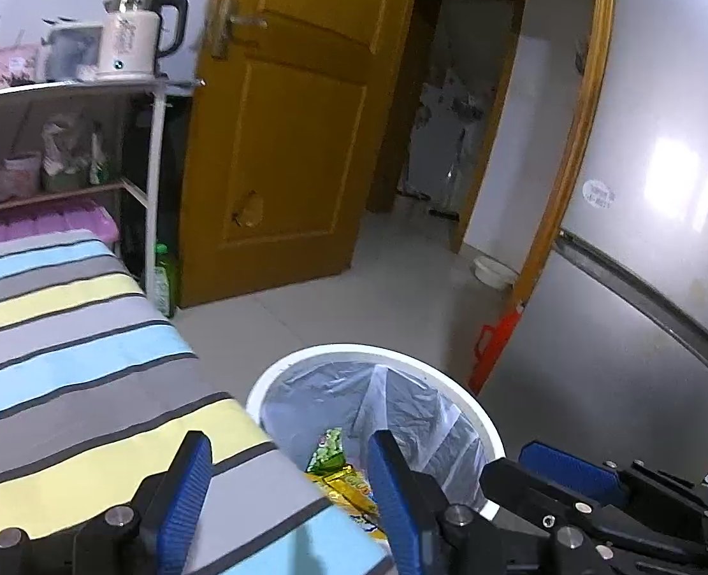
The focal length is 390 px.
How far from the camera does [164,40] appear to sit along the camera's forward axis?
0.748 m

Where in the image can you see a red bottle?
(498, 342)

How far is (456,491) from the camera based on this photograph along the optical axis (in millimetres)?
363

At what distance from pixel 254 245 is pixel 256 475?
1.195m

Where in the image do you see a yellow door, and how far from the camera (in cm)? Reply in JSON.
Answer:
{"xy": [296, 104], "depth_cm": 117.6}

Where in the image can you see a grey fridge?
(691,211)

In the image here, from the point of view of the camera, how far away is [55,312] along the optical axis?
0.271 meters

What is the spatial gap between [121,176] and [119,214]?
160 millimetres

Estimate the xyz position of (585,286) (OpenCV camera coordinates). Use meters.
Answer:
(0.388, -0.013, 0.571)

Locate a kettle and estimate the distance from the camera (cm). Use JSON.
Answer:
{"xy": [137, 40], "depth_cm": 66.2}

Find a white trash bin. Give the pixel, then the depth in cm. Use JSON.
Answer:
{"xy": [477, 411], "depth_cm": 38.0}

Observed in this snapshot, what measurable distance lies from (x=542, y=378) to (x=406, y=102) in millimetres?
2653

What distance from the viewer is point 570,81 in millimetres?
1893

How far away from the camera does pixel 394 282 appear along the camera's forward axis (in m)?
1.902

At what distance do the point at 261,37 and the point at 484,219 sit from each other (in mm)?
1942

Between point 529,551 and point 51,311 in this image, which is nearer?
point 529,551

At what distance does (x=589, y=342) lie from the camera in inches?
22.35

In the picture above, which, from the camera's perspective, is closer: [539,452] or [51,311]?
[539,452]

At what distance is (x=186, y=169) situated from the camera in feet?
3.330

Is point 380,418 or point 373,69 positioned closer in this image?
point 380,418

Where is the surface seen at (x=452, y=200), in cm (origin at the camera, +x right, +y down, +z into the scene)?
(96.5, -85.0, 367.6)

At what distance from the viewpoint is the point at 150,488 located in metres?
0.075
